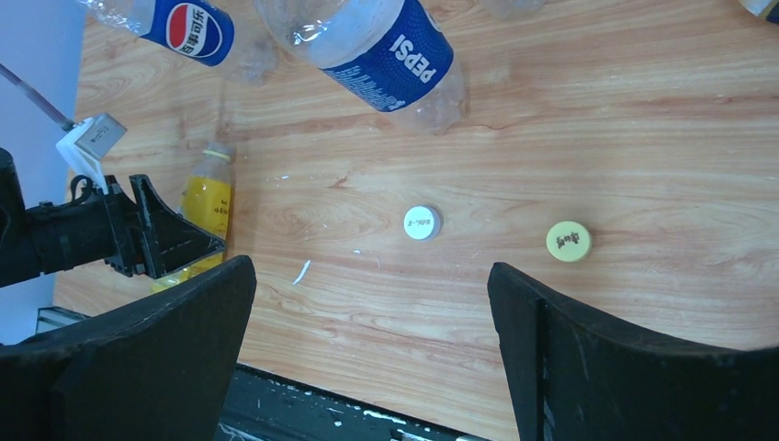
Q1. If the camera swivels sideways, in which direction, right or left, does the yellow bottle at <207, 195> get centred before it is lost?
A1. left

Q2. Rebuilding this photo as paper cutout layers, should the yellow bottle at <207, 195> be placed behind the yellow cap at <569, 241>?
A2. yes

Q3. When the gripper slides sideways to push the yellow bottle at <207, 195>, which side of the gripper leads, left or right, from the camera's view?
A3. left

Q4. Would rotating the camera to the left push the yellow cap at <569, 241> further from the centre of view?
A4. yes

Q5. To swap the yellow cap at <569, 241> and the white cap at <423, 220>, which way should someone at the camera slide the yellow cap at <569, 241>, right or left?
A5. left

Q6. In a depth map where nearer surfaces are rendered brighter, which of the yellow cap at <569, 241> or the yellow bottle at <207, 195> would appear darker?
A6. the yellow bottle

